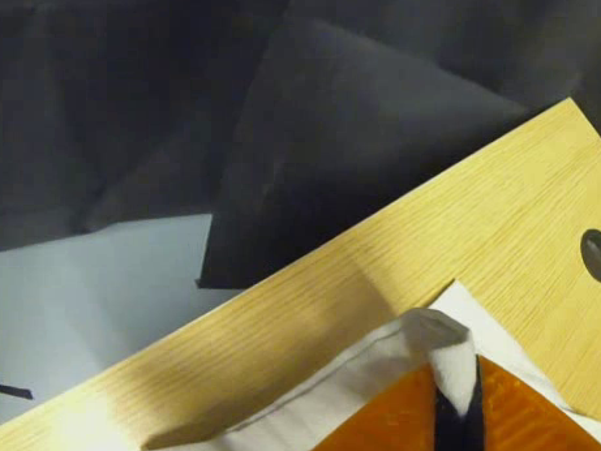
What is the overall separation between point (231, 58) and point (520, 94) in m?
0.311

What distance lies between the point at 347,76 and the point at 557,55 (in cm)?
21.4

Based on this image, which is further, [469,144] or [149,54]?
[469,144]

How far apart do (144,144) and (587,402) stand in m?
0.576

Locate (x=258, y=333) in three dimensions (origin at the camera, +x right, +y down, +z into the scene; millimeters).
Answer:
(-23, 59, 199)

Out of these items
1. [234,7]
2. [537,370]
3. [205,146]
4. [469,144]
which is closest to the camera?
[537,370]

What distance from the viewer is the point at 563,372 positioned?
23.3cm

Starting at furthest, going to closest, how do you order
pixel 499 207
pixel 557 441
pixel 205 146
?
pixel 205 146
pixel 499 207
pixel 557 441

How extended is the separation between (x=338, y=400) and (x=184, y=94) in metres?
0.399

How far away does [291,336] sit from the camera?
0.203 m

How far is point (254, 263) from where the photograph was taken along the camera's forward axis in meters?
0.790

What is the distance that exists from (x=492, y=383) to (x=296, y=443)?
0.103 m

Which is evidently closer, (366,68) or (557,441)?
(557,441)

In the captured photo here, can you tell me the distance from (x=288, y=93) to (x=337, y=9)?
122 mm

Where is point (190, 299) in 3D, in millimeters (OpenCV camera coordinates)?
(-248, 180, 885)

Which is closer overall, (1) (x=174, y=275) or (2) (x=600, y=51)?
(2) (x=600, y=51)

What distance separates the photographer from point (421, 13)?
12.65 inches

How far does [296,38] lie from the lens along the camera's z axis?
369 millimetres

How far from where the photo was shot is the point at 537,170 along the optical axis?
0.301 meters

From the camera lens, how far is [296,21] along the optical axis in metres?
0.352

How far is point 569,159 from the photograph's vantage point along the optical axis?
0.319m

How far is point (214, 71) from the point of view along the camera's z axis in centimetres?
42.0

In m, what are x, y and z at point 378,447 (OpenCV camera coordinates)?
(0.013, 0.062, 0.088)
